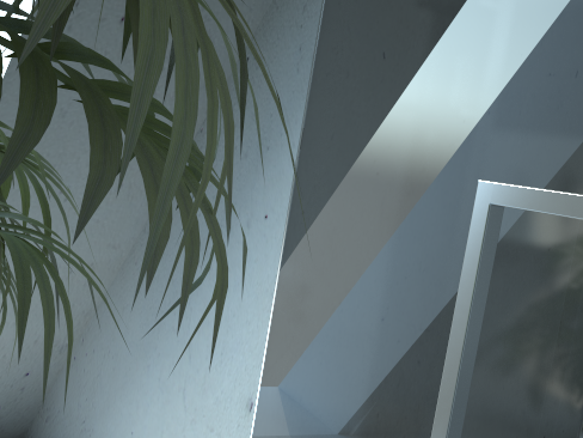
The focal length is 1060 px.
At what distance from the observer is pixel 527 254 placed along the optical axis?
1.51 meters

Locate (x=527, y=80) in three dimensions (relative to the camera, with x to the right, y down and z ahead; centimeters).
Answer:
(34, -20, 155)

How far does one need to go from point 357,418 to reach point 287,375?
21 cm

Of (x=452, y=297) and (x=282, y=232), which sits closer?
(x=452, y=297)

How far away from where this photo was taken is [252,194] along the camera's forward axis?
2.07 metres

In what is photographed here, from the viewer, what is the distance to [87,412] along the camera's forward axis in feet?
8.32

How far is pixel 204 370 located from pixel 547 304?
0.88 metres

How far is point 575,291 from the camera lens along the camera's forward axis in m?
1.43

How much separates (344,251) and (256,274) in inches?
10.4

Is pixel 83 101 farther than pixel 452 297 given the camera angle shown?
No

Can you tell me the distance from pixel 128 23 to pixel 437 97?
123 cm

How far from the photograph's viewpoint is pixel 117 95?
1.45 ft

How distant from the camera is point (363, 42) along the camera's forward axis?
6.08 ft

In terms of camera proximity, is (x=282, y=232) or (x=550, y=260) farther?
(x=282, y=232)

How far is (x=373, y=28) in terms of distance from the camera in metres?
1.84

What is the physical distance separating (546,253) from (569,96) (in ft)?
0.72

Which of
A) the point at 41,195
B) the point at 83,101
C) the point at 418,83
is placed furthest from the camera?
the point at 418,83

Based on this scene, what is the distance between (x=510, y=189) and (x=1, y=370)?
1.61 meters

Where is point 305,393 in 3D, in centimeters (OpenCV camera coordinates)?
(2, 31, 188)

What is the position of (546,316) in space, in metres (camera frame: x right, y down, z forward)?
(0.36, 0.14, 1.47)

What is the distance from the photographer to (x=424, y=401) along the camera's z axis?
1.64 m

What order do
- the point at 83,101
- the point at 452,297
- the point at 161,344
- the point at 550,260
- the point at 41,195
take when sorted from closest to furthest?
the point at 83,101, the point at 41,195, the point at 550,260, the point at 452,297, the point at 161,344

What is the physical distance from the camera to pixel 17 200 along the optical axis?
2.21 meters
